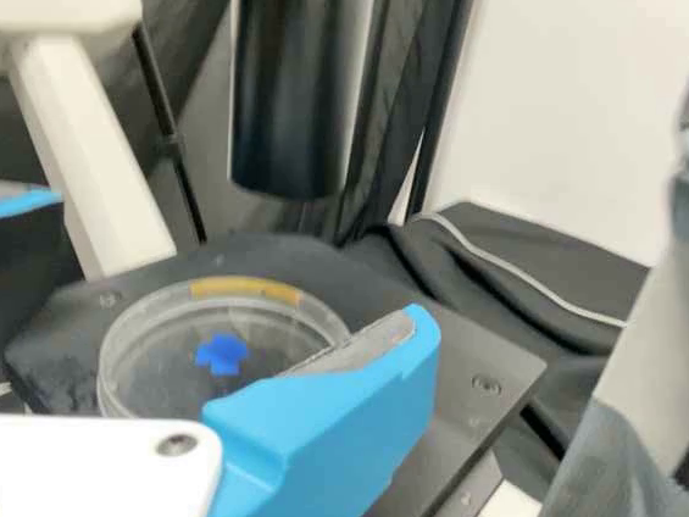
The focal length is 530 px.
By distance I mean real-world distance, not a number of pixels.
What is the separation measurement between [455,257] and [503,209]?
0.929ft

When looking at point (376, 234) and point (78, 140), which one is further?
point (376, 234)

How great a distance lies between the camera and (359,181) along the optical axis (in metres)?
1.161

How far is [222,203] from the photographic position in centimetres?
101.0

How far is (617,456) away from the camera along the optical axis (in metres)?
0.132

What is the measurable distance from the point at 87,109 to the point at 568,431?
17.67 inches

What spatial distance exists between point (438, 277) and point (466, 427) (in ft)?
1.574

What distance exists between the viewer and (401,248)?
2.461 ft

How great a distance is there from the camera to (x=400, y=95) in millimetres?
1029

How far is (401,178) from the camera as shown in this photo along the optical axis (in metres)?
1.103

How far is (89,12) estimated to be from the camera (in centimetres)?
31.7

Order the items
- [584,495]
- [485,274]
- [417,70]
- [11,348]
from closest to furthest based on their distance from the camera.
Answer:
[584,495], [11,348], [485,274], [417,70]

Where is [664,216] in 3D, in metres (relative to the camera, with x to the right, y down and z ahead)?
(0.496, -0.066, 0.830)

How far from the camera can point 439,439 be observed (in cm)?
20.9

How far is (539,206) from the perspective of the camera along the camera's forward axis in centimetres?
94.2

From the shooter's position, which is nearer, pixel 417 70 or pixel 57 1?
pixel 57 1

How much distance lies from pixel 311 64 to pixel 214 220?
882 millimetres

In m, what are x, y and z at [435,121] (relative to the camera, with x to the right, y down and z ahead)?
(0.169, -0.255, 0.982)

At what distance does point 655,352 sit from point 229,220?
970mm

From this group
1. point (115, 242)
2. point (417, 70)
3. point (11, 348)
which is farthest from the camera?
point (417, 70)

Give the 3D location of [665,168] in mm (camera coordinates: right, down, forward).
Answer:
(486, -136, 810)

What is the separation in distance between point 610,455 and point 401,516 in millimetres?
75

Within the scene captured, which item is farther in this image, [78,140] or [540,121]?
[540,121]
